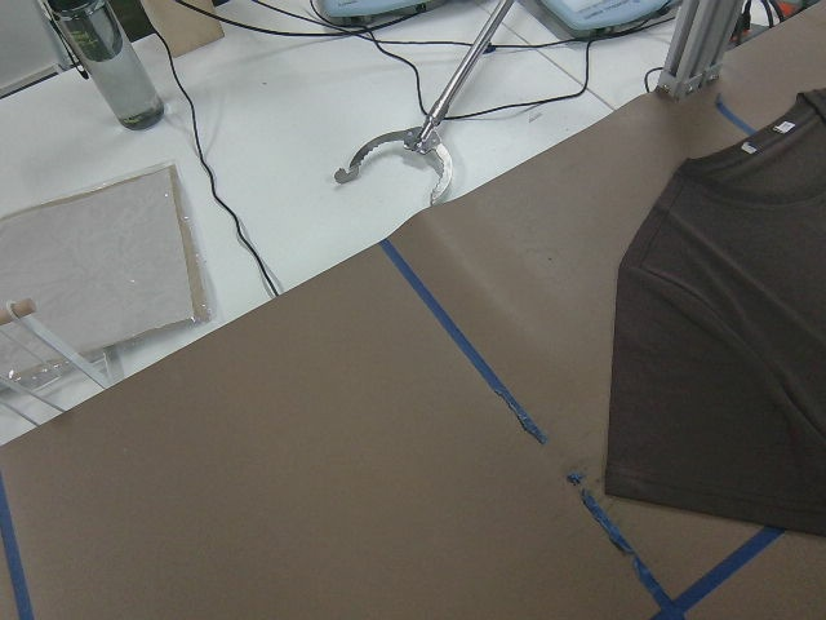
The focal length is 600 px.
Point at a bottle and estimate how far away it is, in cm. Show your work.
Pixel: (111, 65)
Opposite edges: (86, 70), (131, 46)
Size in pixels = sqrt((131 - 86)^2 + (70 - 46)^2) = 51 px
True size: about 6.8 cm
Depth = focal length * true size / size in pixels = 600 * 6.8 / 51 = 80.0 cm
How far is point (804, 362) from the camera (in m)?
0.50
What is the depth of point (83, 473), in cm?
50.7
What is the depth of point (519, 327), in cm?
54.2
